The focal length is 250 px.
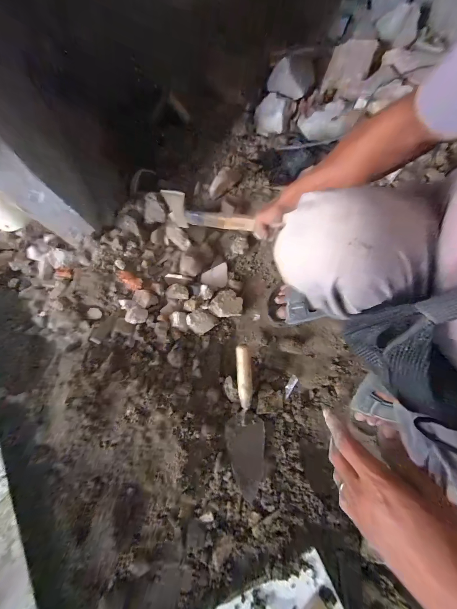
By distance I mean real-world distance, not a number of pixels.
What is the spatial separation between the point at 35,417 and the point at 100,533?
0.278 m

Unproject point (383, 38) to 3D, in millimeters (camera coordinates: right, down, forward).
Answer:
(478, -817, 762)

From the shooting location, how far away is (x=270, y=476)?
0.533 m

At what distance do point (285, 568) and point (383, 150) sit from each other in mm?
725

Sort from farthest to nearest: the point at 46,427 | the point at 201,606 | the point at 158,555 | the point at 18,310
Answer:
1. the point at 18,310
2. the point at 46,427
3. the point at 158,555
4. the point at 201,606

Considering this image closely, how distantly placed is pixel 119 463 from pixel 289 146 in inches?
33.84

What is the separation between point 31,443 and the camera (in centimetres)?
53.9

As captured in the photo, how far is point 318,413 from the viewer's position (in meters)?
0.576

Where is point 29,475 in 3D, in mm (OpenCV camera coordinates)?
(-410, 354, 512)

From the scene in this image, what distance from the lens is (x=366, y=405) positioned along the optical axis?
0.538 meters

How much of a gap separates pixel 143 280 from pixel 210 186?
1.088 ft

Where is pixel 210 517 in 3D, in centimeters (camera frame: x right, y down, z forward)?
(-3.8, 44.4, 51.6)

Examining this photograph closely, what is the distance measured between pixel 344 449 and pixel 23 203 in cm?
64.9

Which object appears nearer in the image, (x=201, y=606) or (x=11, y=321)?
(x=201, y=606)

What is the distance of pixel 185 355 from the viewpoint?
22.90 inches

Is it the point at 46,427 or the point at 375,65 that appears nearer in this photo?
the point at 46,427

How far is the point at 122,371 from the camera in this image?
0.545 m

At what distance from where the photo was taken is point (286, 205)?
1.605 ft

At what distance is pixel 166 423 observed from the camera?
522mm

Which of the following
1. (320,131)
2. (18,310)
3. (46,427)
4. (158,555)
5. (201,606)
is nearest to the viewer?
(201,606)

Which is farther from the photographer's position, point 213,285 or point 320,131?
point 320,131

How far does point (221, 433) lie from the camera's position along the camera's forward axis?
0.539 m

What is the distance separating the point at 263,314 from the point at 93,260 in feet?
1.452
